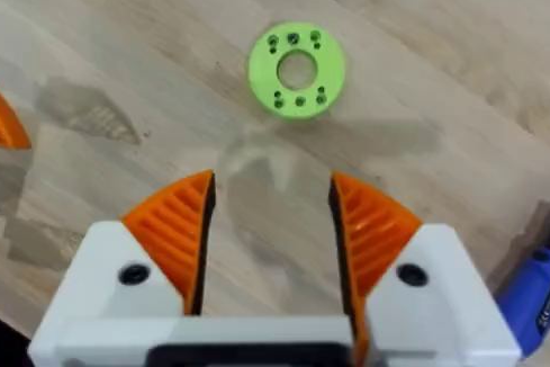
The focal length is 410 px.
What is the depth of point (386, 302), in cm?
10.4
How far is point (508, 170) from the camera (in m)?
0.400
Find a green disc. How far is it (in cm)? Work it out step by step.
Position in the image: (292, 36)
Endpoints: (249, 70), (344, 70)
Size in pixels = 344 − 249 = 95 px
Physical size ≈ 8.8 cm
Depth = focal length × physical size / size in pixels = 410 × 8.8 / 95 = 38.0 cm
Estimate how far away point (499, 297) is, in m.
0.395
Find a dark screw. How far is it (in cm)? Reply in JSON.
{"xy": [135, 272], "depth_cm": 11.6}
